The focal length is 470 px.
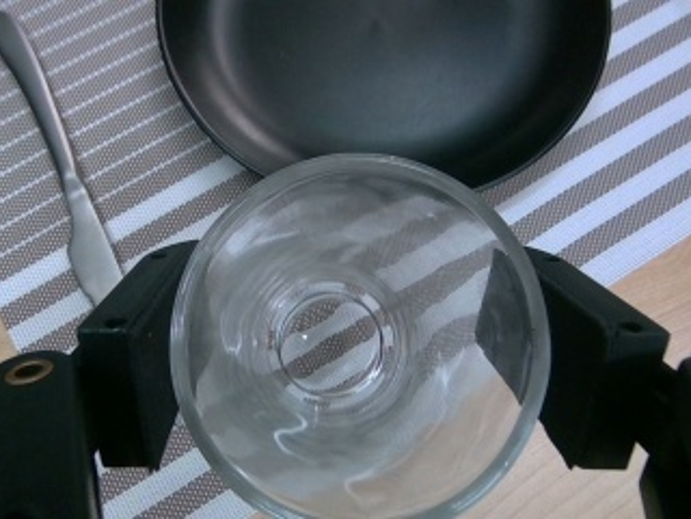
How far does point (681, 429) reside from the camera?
0.07 metres

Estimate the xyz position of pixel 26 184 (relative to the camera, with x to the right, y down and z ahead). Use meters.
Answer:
(-0.157, -0.037, 0.217)

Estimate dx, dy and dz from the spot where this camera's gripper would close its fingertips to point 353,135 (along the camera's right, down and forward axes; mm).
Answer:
(4, -67, 112)

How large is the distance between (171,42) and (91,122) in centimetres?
5.9

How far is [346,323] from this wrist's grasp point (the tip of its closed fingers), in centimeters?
7.6

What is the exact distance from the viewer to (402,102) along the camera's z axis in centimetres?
23.1

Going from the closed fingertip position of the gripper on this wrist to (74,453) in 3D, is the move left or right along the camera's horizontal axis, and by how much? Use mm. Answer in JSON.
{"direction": "left", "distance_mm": 31}

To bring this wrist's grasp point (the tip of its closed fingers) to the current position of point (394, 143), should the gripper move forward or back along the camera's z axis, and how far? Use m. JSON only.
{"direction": "forward", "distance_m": 0.112}

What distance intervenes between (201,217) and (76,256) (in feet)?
0.20

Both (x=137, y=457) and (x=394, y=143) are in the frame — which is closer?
(x=137, y=457)

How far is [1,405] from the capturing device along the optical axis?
57 millimetres

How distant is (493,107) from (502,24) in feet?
0.15

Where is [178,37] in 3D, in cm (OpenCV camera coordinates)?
(-7.9, -10.4, 21.4)

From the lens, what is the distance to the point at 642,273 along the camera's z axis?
0.23 metres

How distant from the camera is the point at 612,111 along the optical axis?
0.24m

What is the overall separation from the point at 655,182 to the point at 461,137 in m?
0.10

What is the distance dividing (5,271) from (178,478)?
127 millimetres

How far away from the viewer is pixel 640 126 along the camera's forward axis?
0.801 feet

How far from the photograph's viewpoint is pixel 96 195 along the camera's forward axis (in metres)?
0.22

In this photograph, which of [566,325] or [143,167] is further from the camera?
[143,167]

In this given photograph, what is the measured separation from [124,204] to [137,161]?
23 mm

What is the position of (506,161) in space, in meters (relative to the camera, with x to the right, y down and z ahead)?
(0.069, -0.043, 0.210)

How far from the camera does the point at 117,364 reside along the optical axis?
2.73 inches

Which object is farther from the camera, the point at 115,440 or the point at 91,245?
the point at 91,245

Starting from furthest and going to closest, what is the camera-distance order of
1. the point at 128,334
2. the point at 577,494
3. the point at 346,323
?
1. the point at 577,494
2. the point at 346,323
3. the point at 128,334

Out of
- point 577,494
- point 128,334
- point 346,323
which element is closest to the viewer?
point 128,334

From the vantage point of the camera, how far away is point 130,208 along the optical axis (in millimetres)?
219
